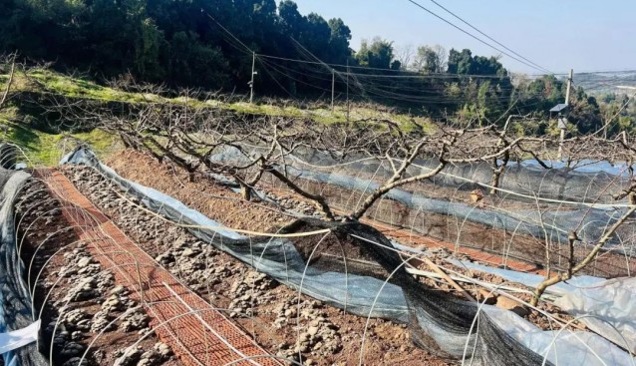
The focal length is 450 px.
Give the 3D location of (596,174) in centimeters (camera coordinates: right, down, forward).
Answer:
(738, -24, 1203)

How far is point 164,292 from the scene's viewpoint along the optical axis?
6.24m

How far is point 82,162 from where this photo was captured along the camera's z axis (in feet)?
46.4

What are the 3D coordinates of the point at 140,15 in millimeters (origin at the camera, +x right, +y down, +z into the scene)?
(-11778, -11085, 30078)

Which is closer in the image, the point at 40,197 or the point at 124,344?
the point at 124,344

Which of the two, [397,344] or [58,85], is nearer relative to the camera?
[397,344]

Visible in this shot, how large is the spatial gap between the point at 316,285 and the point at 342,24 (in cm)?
5131

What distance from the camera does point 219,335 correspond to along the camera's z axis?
5.18 meters

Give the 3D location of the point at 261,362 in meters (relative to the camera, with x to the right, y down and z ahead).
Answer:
(-0.60, 1.90, 4.81)

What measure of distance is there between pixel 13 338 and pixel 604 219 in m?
8.87

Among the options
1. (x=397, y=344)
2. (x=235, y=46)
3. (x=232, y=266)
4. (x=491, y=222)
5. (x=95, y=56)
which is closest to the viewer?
(x=397, y=344)

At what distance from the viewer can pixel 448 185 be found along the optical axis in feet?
41.7

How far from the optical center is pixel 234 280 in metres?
6.73

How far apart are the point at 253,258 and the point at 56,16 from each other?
27461 mm

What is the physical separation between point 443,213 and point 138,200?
669cm

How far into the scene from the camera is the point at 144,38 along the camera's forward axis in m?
29.4

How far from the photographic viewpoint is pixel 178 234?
8266 mm

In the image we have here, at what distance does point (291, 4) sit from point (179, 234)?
139 feet

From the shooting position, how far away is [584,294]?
16.2 feet

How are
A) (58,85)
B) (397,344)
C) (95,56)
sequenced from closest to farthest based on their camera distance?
1. (397,344)
2. (58,85)
3. (95,56)

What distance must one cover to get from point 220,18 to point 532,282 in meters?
37.4

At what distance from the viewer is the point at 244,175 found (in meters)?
12.3
